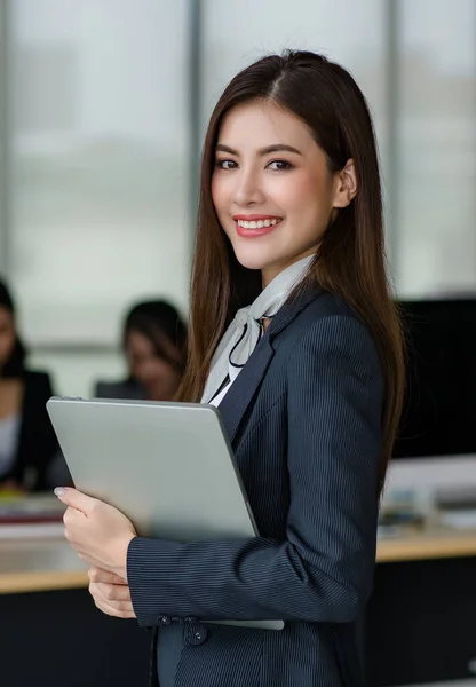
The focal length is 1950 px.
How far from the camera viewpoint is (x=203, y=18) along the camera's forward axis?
10.7m

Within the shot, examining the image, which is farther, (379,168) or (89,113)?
(89,113)

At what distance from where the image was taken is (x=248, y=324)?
291 centimetres

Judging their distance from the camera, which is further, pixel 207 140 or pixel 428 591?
pixel 428 591

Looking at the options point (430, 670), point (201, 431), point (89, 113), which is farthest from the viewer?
point (89, 113)

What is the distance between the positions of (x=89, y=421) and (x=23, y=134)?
7.95 meters

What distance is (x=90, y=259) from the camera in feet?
34.9

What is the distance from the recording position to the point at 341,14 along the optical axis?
1091 cm

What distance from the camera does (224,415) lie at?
2.70 meters

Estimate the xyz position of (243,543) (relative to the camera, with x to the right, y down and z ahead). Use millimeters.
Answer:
(7, 258, 2519)

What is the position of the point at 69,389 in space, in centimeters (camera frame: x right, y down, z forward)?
(-93, 25, 1070)

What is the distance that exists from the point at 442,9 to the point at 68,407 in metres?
8.81

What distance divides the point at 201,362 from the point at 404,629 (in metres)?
2.21

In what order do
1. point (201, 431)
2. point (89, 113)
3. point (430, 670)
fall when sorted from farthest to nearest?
1. point (89, 113)
2. point (430, 670)
3. point (201, 431)

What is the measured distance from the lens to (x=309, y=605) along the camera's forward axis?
2.44 meters

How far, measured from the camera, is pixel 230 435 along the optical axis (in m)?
2.64

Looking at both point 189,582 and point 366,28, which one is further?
point 366,28

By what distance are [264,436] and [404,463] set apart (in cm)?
309

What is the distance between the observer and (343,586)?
95.5 inches

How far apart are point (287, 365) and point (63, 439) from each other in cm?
41

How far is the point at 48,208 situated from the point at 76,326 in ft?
2.17

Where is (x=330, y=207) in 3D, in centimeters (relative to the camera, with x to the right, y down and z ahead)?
(13, -19, 278)

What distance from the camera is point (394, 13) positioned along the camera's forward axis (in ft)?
36.3
